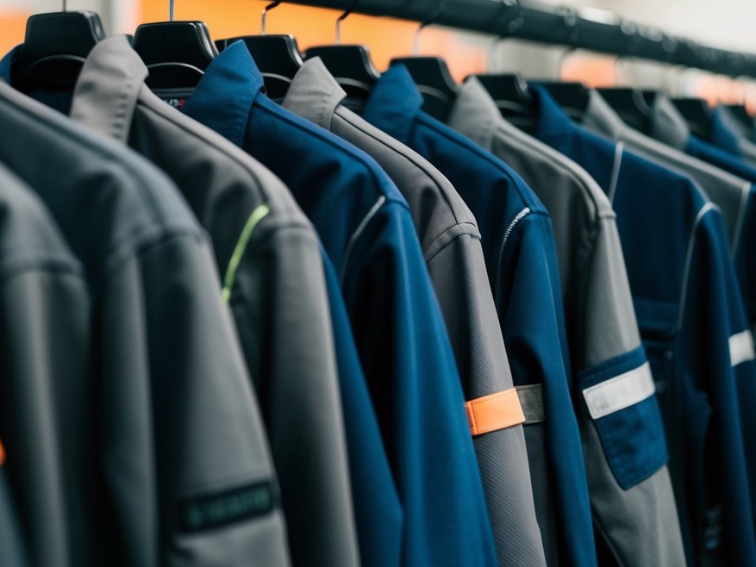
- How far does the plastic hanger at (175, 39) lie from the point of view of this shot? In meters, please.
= 1.38
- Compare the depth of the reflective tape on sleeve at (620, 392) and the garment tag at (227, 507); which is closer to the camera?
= garment tag
